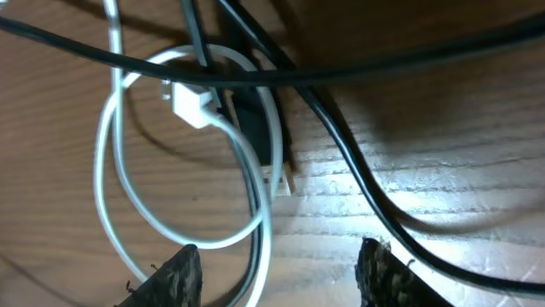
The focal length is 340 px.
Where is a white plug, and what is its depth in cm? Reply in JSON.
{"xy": [190, 97], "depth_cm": 11.4}
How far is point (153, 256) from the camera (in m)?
0.17
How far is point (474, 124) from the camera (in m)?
0.10
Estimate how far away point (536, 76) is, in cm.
9.0
